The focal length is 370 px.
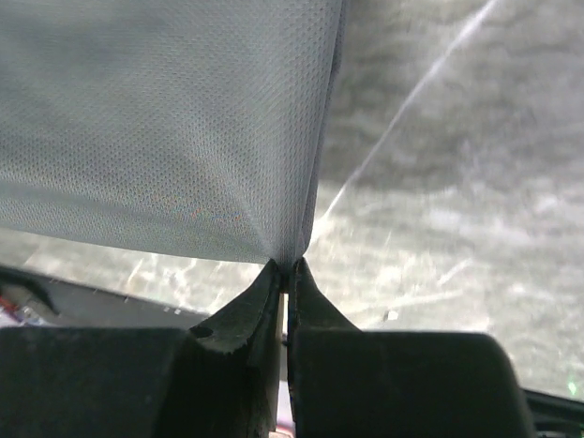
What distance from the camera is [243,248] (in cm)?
15.3

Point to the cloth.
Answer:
(163, 127)

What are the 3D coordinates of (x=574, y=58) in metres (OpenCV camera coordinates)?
(0.084, -0.047, 0.106)

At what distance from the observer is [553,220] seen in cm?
15.3

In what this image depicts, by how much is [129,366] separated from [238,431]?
3.6 cm

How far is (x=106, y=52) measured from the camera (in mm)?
124

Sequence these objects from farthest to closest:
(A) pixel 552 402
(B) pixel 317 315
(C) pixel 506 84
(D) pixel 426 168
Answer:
(A) pixel 552 402
(D) pixel 426 168
(C) pixel 506 84
(B) pixel 317 315

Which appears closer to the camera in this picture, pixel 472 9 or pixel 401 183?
pixel 472 9

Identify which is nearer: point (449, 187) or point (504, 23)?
point (504, 23)

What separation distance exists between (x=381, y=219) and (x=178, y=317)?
0.795ft

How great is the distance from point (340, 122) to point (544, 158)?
0.251ft

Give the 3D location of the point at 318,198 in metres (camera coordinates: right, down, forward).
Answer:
(0.013, -0.010, 0.179)

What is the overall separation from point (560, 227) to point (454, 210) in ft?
0.15

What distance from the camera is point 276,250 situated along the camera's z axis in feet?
0.46

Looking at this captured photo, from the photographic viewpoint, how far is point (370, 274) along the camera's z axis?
21.7cm

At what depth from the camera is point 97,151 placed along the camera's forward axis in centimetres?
13.9

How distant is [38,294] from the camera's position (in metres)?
0.38

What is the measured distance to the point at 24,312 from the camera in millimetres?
428
